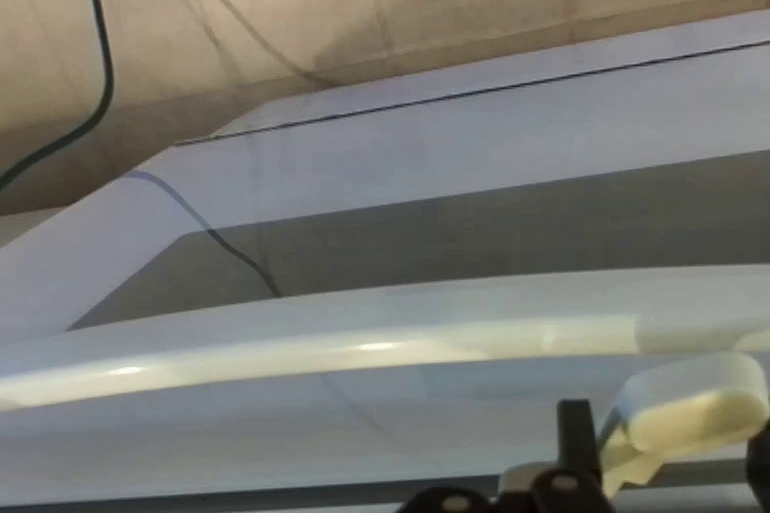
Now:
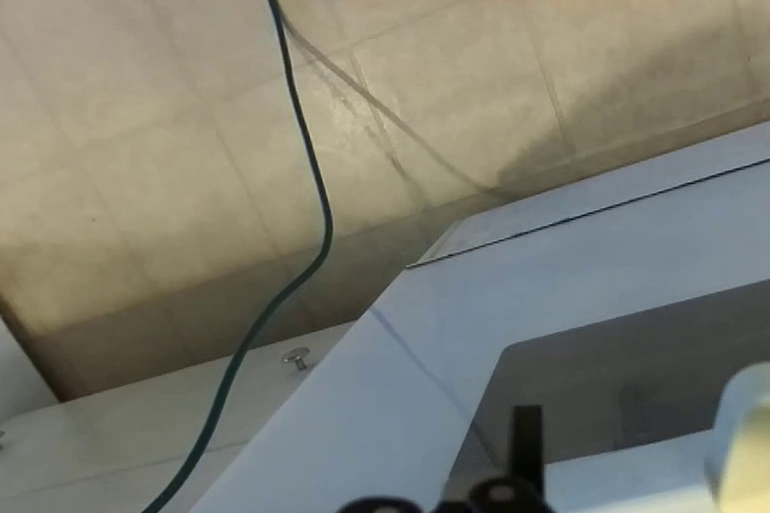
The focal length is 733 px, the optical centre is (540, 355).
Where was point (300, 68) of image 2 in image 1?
out of view
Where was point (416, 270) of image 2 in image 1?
[184, 147]
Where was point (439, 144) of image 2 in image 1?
[254, 16]
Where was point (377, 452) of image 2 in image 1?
[10, 318]
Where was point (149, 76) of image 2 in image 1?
out of view
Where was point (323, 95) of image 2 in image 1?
out of view
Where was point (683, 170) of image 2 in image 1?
[463, 81]
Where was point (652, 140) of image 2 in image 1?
[470, 46]
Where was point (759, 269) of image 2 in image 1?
[425, 188]
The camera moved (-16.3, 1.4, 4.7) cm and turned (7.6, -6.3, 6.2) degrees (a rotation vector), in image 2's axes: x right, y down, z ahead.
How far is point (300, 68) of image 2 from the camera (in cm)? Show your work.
Match in image 1: out of view, so can't triangulate
Estimated depth ≈ 97.8 cm
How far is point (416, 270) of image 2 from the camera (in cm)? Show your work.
Match in image 1: (184, 147)
Lens distortion: small
With the camera's turn undone = (184, 147) rotated by (-7.6, 6.3, -6.2) degrees = (272, 288)
Shift in x = 272 − 416 = -144 px
Pixels from centre = 272 − 540 = -268 px
Depth = (focal length × move right − pixels from centre × move ahead) ÷ shift = (733 × (-16.3) − (-268) × 4.7) ÷ (-144) = (-11947.9 − (-1259.6)) ÷ (-144) = -10688.3 ÷ (-144) = 74.2 cm
